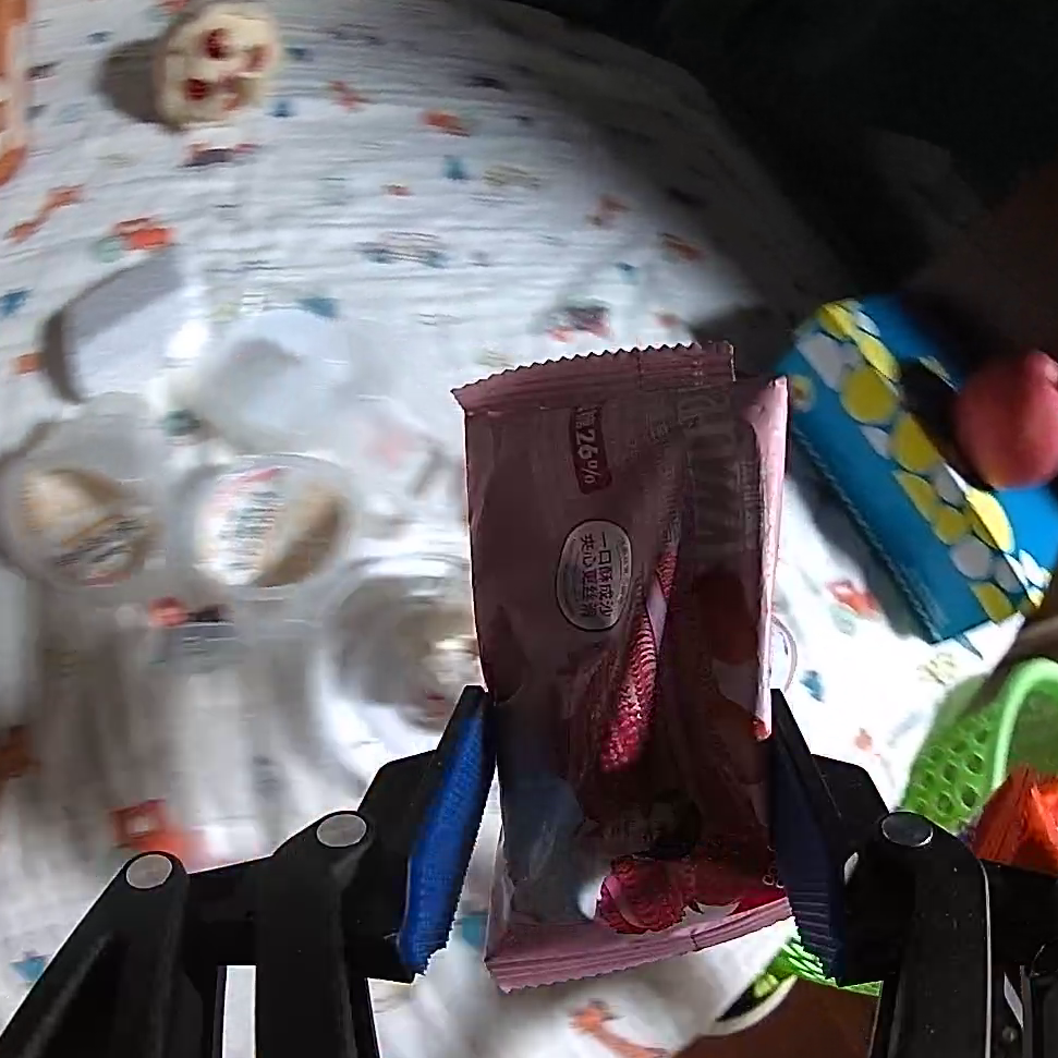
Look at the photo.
If the apple were slid sideways to the nearer side edge of the photo, which edge would it reach, right or left?
Answer:
right
Told to pick the object farther right in the photo, which should the robot choose: the pink wrapper or the apple?
Answer:
the apple
By the rule that equal-sized things look smaller with distance, which of two equal-sized objects at these positions would seem smallest, the apple or the pink wrapper?
Answer:
the apple
If a lamp at the camera lit two equally pale objects, which would get more light, the pink wrapper or the apple?
Answer:
the pink wrapper
